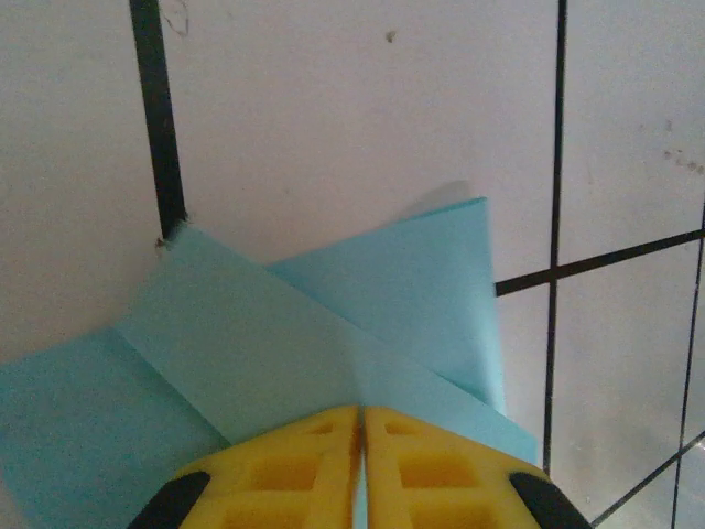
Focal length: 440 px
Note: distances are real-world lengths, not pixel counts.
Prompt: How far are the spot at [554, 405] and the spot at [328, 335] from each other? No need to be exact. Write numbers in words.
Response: Nine centimetres

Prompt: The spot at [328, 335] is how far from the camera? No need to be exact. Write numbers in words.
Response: Nine centimetres

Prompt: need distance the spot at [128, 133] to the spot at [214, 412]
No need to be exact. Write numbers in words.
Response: Five centimetres

